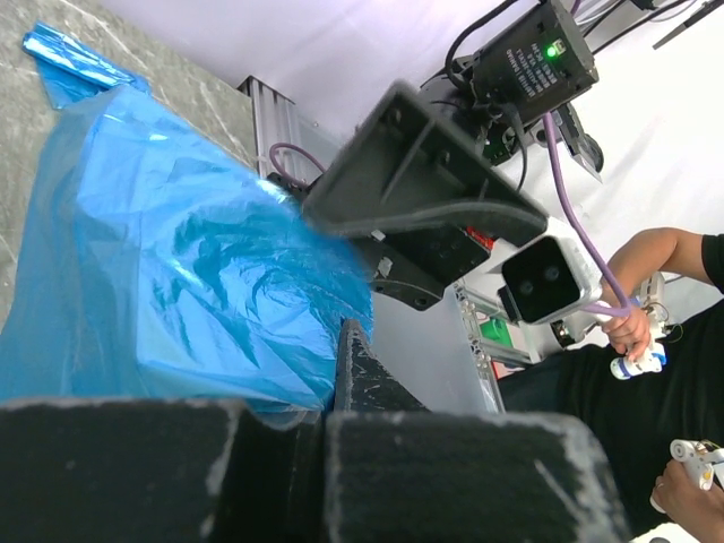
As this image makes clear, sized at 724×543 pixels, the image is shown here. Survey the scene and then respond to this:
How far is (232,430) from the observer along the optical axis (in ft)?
0.122

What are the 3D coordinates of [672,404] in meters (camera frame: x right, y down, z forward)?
(0.574, 0.239, 0.806)

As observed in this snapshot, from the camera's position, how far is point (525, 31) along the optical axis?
24.1cm

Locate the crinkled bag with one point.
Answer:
(147, 260)

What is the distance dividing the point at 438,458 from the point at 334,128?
0.848 m

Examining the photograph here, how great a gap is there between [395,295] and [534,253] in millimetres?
85

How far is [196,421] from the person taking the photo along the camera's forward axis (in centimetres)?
3.4

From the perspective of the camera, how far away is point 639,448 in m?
0.829

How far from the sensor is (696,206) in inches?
41.90

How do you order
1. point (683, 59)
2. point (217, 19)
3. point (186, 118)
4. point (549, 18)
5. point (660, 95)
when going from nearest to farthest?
point (549, 18)
point (186, 118)
point (217, 19)
point (683, 59)
point (660, 95)

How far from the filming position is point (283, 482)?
0.177 feet

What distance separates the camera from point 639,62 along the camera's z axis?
2.301 ft

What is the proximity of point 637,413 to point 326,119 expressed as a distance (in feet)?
2.666

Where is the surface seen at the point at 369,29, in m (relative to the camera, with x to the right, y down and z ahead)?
(0.013, -0.372, 0.670)

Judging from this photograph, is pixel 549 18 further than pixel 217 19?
No

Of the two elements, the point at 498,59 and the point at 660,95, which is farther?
the point at 660,95

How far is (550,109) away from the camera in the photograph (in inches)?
10.08

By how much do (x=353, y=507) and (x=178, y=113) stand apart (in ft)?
1.990
